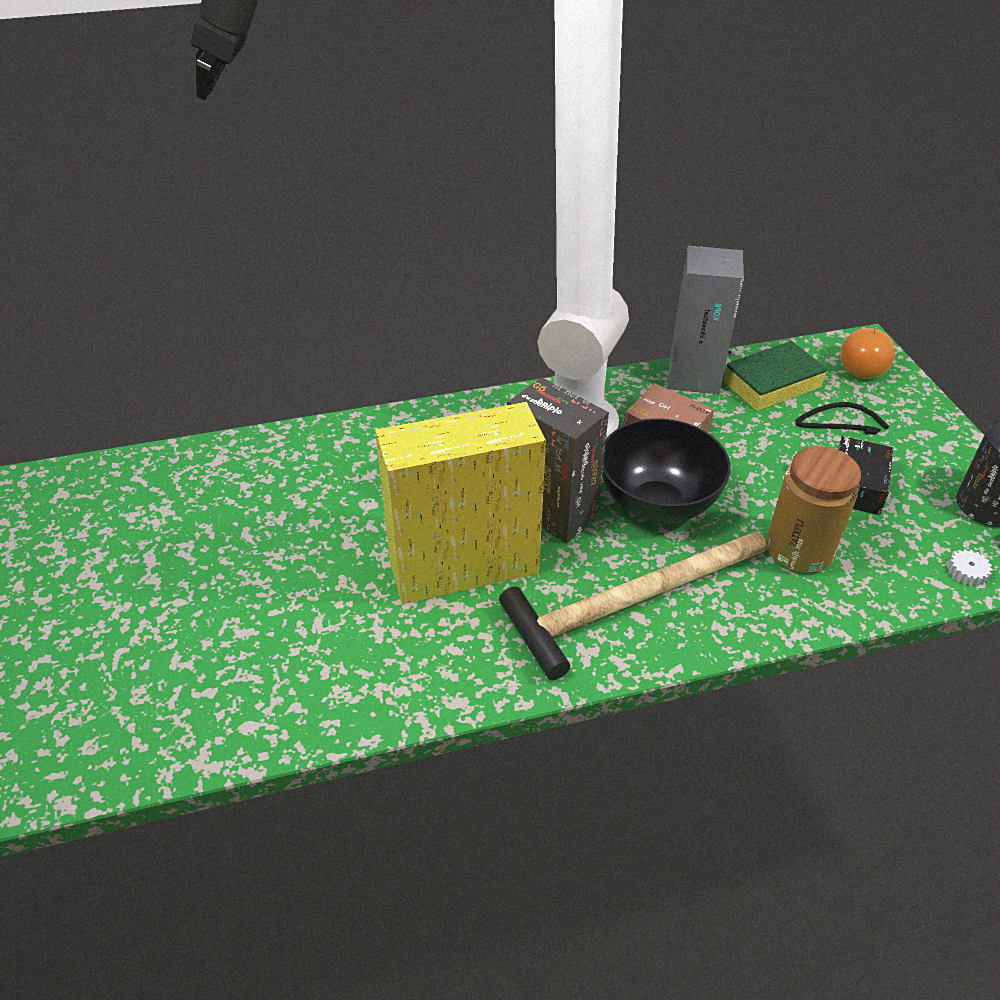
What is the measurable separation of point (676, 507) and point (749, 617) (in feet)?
0.467

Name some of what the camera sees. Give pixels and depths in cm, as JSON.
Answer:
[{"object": "box", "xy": [462, 500], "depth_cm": 96.6}]

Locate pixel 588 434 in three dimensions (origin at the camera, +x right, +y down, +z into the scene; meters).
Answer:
(0.094, -0.069, 1.021)

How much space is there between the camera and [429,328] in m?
2.813

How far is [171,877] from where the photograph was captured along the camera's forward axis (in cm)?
165.1

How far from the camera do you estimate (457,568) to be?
3.395ft

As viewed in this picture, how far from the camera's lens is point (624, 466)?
1180mm

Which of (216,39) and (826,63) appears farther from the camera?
(826,63)

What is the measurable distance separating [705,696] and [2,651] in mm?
1323

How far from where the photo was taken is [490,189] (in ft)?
11.226

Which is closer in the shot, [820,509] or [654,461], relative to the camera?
[820,509]

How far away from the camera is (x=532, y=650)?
3.242 feet

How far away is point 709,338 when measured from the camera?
1.253 metres

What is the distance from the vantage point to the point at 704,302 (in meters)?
1.217

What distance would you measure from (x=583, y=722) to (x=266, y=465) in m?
0.937

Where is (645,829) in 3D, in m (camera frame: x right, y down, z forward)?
(0.259, 0.588, 1.718)

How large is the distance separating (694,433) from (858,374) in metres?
0.310

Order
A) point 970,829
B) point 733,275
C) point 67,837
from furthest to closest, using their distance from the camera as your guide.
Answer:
point 970,829
point 733,275
point 67,837
